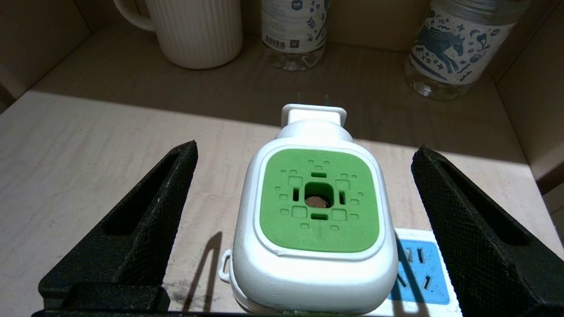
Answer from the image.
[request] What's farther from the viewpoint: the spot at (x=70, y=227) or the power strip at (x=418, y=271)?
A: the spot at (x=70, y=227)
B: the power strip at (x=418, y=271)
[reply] A: the spot at (x=70, y=227)
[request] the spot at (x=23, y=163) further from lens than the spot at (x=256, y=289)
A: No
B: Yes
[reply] B: Yes
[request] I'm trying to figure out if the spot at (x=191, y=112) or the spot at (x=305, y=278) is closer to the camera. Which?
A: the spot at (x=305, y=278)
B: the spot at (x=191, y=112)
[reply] A: the spot at (x=305, y=278)
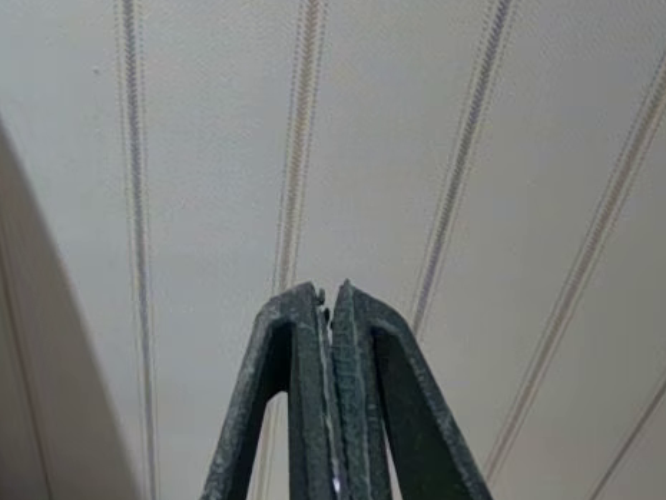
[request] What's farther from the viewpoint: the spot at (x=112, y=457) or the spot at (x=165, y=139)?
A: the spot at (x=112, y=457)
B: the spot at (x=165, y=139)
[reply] A: the spot at (x=112, y=457)
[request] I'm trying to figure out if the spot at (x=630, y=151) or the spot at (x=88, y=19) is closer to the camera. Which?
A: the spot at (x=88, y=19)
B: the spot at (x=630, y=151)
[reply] A: the spot at (x=88, y=19)
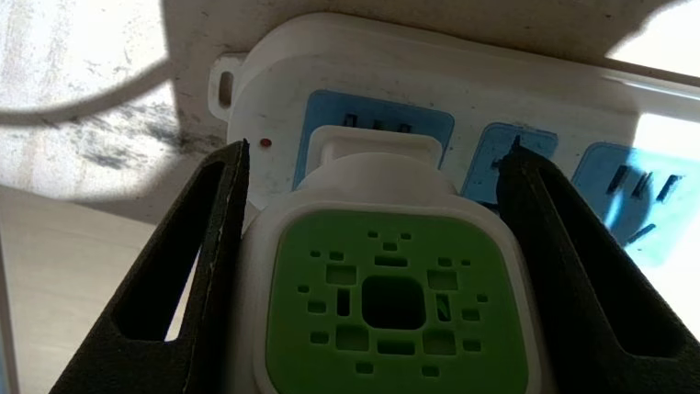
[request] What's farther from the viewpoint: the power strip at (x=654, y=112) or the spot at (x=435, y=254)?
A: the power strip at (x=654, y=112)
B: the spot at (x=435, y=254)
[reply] A: the power strip at (x=654, y=112)
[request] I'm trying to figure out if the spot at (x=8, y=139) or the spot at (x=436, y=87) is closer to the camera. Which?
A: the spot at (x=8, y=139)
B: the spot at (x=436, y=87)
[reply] B: the spot at (x=436, y=87)
